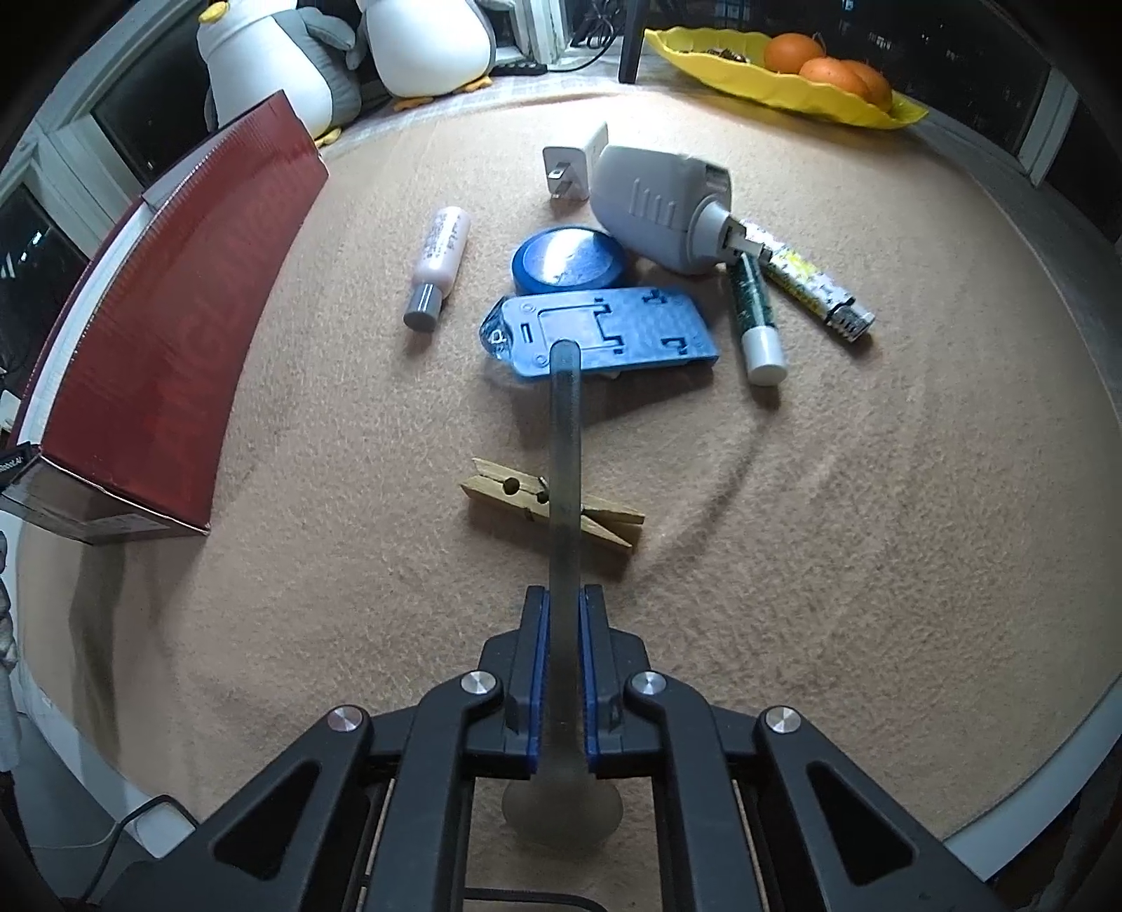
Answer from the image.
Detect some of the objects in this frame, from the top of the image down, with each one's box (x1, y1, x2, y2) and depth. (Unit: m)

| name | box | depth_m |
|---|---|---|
| white plug adapter | [543, 121, 609, 201] | 0.182 |
| white plug adapter | [591, 145, 762, 275] | 0.137 |
| small pink bottle | [404, 206, 471, 333] | 0.170 |
| blue round container | [511, 226, 628, 295] | 0.167 |
| green tube with white cap | [730, 253, 788, 387] | 0.145 |
| blue plastic box cutter | [480, 288, 719, 380] | 0.149 |
| wooden clothespin | [461, 457, 645, 552] | 0.137 |

